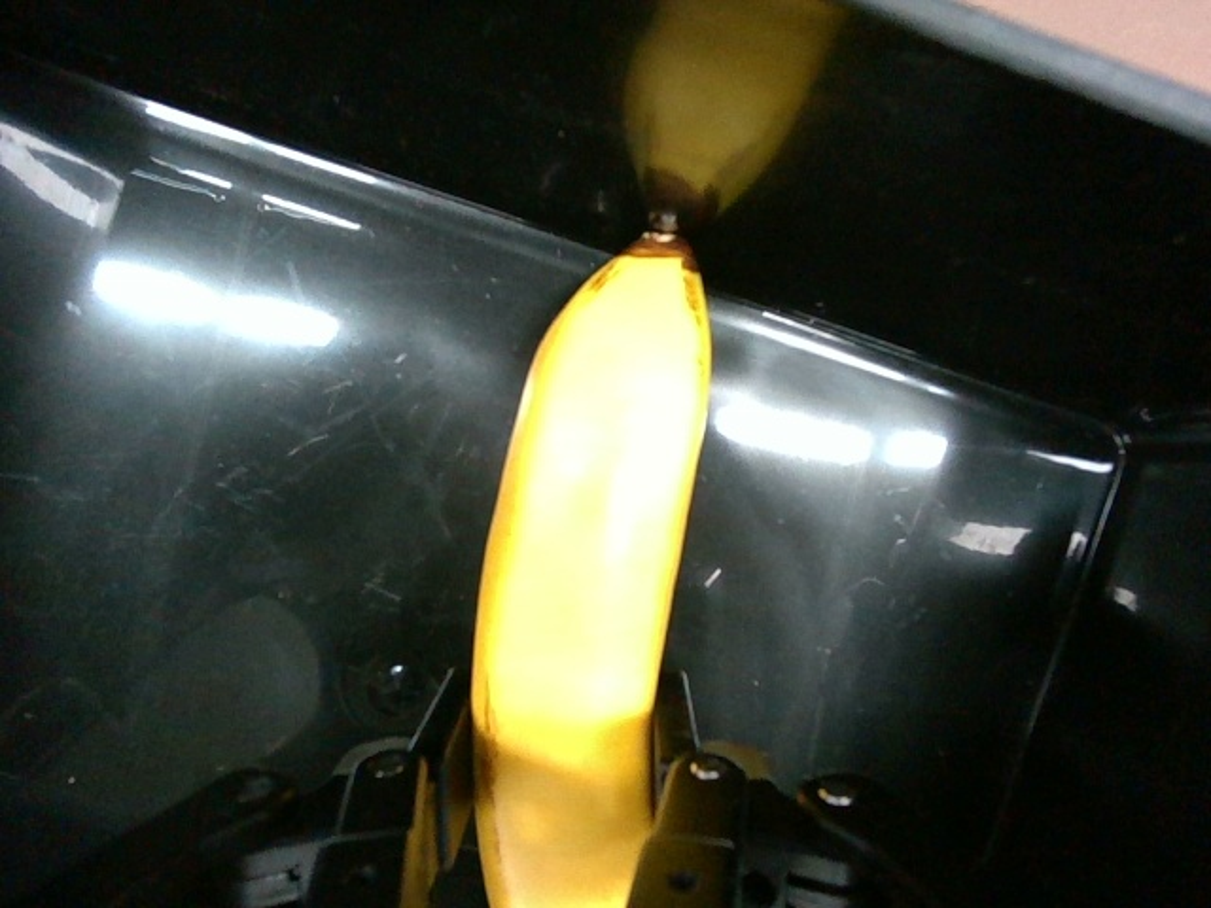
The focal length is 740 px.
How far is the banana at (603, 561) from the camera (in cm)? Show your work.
Real size ≈ 3.5 cm
Edge pixels: (486, 546), (676, 571)
Apparent size = sqrt((676 - 486)^2 + (571 - 546)^2) = 192 px
Depth = focal length * real size / apparent size = 740 * 3.5 / 192 = 13.5 cm
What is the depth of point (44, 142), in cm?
15.9
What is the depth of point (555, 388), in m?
0.12
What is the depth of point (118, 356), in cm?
16.3
